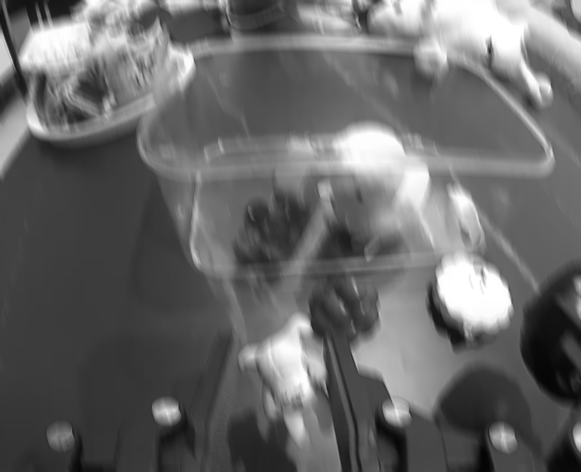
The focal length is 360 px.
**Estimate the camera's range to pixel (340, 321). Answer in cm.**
approximately 18.7 centimetres

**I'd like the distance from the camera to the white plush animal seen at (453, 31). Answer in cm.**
approximately 41.8 centimetres

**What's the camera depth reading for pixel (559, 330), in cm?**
approximately 9.9 centimetres

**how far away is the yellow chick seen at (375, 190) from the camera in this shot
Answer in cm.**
approximately 18.3 centimetres

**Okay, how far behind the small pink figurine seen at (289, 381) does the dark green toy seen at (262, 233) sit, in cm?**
approximately 9.1 centimetres

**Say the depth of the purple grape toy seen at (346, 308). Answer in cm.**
approximately 18.6 centimetres

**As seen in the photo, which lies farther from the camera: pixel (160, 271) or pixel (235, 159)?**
pixel (160, 271)

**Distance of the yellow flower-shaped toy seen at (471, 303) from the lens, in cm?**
approximately 19.6 centimetres

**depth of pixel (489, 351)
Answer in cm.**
approximately 19.2 centimetres

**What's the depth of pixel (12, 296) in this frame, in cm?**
approximately 20.6 centimetres

